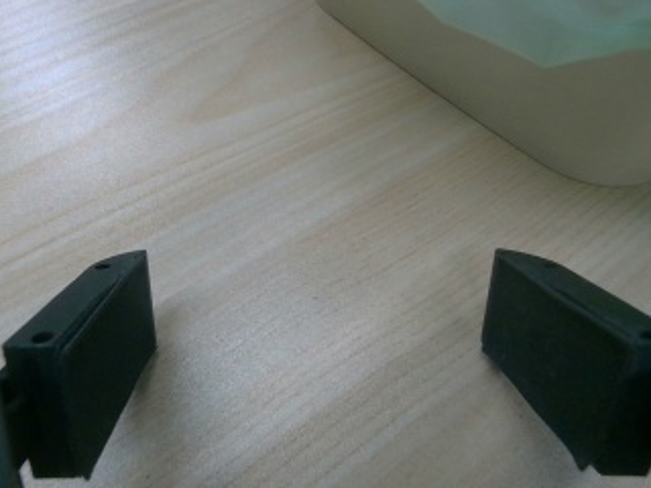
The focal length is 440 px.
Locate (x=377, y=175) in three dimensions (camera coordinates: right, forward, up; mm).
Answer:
(15, 132, 20)

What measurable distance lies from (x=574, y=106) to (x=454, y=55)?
37mm

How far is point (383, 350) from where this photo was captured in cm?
10.7

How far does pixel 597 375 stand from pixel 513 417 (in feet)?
0.128

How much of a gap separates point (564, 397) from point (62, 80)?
164 millimetres

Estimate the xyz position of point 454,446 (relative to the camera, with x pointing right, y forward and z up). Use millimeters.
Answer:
(28, 98, -44)

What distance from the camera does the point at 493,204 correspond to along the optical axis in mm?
131

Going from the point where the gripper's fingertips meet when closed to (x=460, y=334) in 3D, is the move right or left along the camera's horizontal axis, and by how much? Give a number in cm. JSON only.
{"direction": "right", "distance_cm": 3.4}

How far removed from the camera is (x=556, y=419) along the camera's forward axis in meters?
0.077

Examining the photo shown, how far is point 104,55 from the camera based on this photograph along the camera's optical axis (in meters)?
0.148

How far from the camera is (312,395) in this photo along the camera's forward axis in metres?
0.100

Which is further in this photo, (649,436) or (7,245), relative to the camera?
(7,245)

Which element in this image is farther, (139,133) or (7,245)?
(139,133)

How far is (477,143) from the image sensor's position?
142 millimetres

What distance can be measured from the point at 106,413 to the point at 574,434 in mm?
75

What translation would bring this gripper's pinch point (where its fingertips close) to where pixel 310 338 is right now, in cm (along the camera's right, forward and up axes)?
(-0.3, -0.7, -1.5)

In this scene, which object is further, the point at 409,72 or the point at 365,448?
the point at 409,72

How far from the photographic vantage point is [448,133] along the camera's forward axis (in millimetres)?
143

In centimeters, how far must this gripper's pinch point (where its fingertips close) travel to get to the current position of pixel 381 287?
1.6

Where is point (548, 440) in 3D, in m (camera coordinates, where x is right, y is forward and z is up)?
(0.048, 0.101, -0.043)

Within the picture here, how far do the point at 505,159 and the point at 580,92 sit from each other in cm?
2.7

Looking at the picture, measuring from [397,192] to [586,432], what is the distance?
7.6 cm

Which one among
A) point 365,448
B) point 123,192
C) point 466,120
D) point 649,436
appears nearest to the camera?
point 649,436

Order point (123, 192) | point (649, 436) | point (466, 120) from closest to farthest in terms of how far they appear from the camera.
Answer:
point (649, 436)
point (123, 192)
point (466, 120)

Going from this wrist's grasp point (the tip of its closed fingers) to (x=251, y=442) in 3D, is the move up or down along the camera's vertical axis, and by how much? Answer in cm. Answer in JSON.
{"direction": "down", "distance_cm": 3.5}

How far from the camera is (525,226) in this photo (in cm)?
12.8

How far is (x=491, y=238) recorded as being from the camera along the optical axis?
4.92 inches
